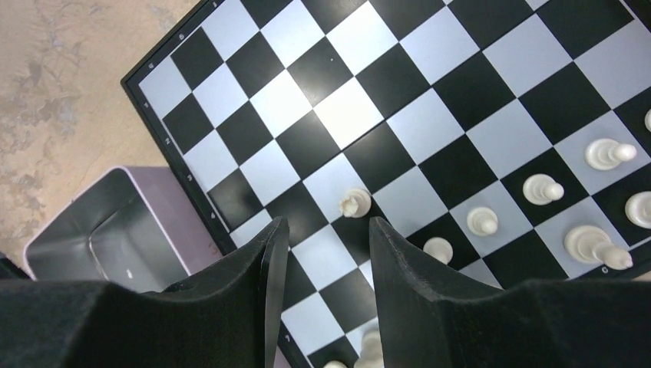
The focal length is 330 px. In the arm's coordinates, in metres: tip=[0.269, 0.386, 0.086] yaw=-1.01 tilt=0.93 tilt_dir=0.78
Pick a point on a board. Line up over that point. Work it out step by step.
Board: pixel (417, 100)
Spot straight below the gripper: (353, 214)
Error right in the picture ≈ 0.037 m
Error up in the picture ≈ 0.066 m
Picture right, in the arm's axes = (cos(yaw), sin(yaw)) = (cos(-1.01), sin(-1.01)) = (0.532, -0.847)
Picture up, in the arm's axes = (-sin(yaw), cos(yaw)) = (0.847, 0.532)
Move = error right × picture right + error up × picture up = 0.037 × (0.532, -0.847) + 0.066 × (0.847, 0.532) = (0.076, 0.004) m
Goal = tip + move = (0.269, 0.386) + (0.076, 0.004) = (0.345, 0.390) m
Length of the move = √(0.076² + 0.004²) = 0.076 m
Lined up before the move (within 0.02 m)? 0.076 ≥ 0.02, so no
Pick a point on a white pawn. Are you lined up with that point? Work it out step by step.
White pawn: pixel (609, 152)
Spot straight below the gripper: (353, 214)
Error right in the picture ≈ 0.125 m
Error up in the picture ≈ 0.032 m
Picture right, in the arm's axes = (cos(yaw), sin(yaw)) = (cos(-1.01), sin(-1.01)) = (0.532, -0.847)
Picture up, in the arm's axes = (-sin(yaw), cos(yaw)) = (0.847, 0.532)
Move = error right × picture right + error up × picture up = 0.125 × (0.532, -0.847) + 0.032 × (0.847, 0.532) = (0.094, -0.089) m
Goal = tip + move = (0.269, 0.386) + (0.094, -0.089) = (0.363, 0.297) m
Length of the move = √(0.094² + (-0.089)²) = 0.129 m
Lined up (within 0.02 m)? 0.129 ≥ 0.02, so no
